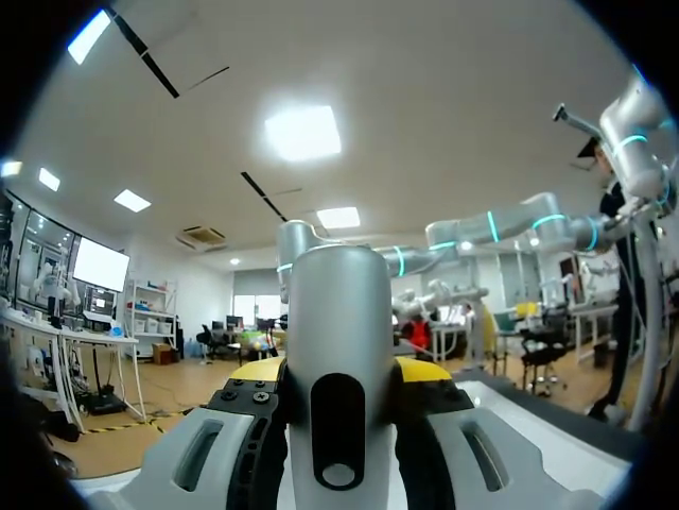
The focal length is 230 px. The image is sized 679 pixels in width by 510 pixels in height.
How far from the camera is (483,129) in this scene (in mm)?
1658

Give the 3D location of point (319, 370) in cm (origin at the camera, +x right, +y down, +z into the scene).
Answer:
(-1.0, 4.2, 8.0)

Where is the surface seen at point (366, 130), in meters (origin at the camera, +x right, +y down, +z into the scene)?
(0.206, -1.256, 1.860)

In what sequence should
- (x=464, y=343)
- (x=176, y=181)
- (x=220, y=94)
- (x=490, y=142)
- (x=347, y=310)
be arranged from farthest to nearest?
(x=464, y=343) → (x=176, y=181) → (x=490, y=142) → (x=220, y=94) → (x=347, y=310)

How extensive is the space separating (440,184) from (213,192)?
3051 mm

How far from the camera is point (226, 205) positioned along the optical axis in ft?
9.57

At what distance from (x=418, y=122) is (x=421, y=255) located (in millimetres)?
1712

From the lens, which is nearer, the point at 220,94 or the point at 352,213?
the point at 220,94

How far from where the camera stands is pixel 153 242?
3540mm

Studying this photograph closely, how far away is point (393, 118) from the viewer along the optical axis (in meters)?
1.71

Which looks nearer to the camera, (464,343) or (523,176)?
(523,176)

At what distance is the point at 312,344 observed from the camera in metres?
0.09

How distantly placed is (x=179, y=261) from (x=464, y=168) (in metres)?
5.78

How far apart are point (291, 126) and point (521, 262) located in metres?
4.88

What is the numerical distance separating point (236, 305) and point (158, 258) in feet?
8.06

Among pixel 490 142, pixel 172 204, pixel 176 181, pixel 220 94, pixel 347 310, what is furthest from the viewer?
pixel 172 204

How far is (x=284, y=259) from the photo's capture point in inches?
19.81

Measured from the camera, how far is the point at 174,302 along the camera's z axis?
376.1 centimetres

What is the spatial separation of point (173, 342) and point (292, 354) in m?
5.22

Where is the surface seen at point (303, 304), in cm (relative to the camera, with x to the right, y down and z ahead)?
(-1.7, 1.7, 9.2)

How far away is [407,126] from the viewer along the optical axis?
1797 mm

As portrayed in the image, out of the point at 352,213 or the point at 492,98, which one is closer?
the point at 492,98

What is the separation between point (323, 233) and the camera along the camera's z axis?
4.06m
